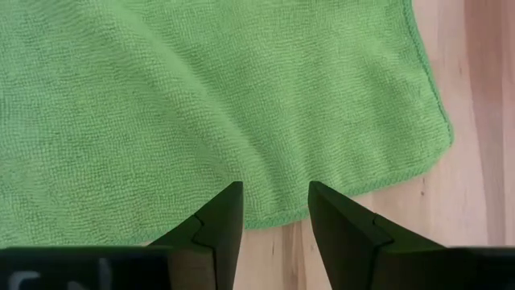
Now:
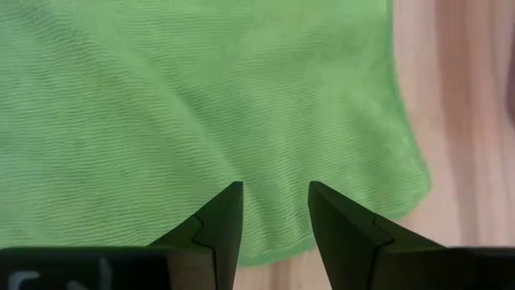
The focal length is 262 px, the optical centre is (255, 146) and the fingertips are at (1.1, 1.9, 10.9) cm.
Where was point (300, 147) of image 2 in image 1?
[310, 103]
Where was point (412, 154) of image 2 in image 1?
[432, 106]
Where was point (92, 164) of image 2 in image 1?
[92, 130]
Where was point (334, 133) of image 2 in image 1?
[346, 87]
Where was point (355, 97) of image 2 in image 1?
[368, 46]
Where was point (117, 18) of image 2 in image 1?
out of view
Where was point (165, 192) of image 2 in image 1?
[168, 157]
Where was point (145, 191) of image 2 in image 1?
[147, 156]
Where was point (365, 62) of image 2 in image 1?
[378, 6]
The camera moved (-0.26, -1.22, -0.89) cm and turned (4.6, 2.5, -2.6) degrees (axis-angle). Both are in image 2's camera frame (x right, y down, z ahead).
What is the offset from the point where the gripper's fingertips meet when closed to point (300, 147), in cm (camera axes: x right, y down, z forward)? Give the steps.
In image 1: (310, 103)
Lens distortion: small
Without the rotation = (310, 103) rotated by (-4.6, -2.5, 2.6) degrees = (299, 127)
Disparity in y = 127 - 147 = -20 px
Pixels from centre = 127 - 146 = -19 px
Depth = (focal length · move down - pixels from centre · move ahead) / disparity = (262 · (-1.22) - (-19) · (-0.89)) / (-20) = (-319.64 - 16.91) / (-20) = -336.55 / (-20) = 16.8 cm
Right of the camera = (x - centre x) · depth / focal length = (300 - 255) · 16.8 / 262 = 2.9 cm
Down from the camera = (y - centre y) · depth / focal length = (147 - 146) · 16.8 / 262 = 0.1 cm
Offset = (right, down, depth) - fingertips = (2.9, 0.1, 16.8) - (1.1, 1.9, 10.9) = (1.8, -1.8, 5.9) cm
Is that point where the fingertips would close? no
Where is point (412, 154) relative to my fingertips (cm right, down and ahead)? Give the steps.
In image 1: (432, 106)
Lens distortion: small
Without the rotation = (432, 106) rotated by (-4.6, -2.5, 2.6) degrees = (416, 136)
Disparity in y = 136 - 154 = -18 px
Pixels from centre = 136 - 146 = -10 px
Depth = (focal length · move down - pixels from centre · move ahead) / disparity = (262 · (-1.22) - (-10) · (-0.89)) / (-18) = (-319.64 - 8.9) / (-18) = -328.54 / (-18) = 18.3 cm
Right of the camera = (x - centre x) · depth / focal length = (412 - 255) · 18.3 / 262 = 11.0 cm
Down from the camera = (y - centre y) · depth / focal length = (154 - 146) · 18.3 / 262 = 0.6 cm
Offset = (right, down, depth) - fingertips = (11.0, 0.6, 18.3) - (1.1, 1.9, 10.9) = (9.9, -1.3, 7.4) cm
Is that point where the fingertips would close? no
